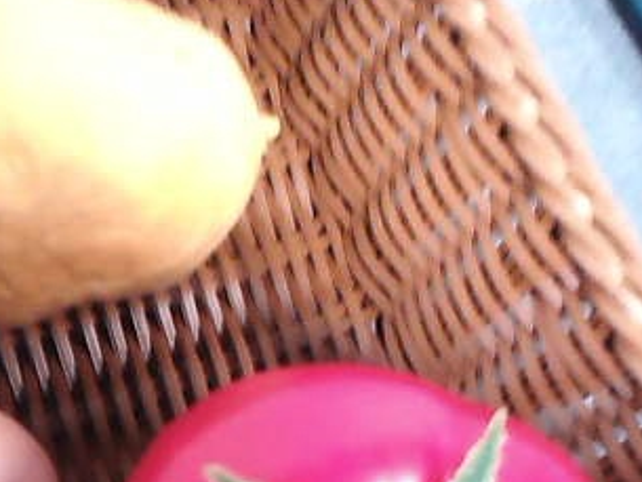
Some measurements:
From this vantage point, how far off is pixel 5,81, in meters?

The depth is 0.159 m.

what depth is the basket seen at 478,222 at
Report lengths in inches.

About 7.2 in from the camera.

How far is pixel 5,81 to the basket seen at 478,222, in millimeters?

approx 88 mm

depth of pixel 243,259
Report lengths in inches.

The camera is 8.4 in from pixel 243,259.

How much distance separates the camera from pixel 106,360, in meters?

It's about 0.200 m away.

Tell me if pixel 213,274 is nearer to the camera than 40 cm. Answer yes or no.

Yes

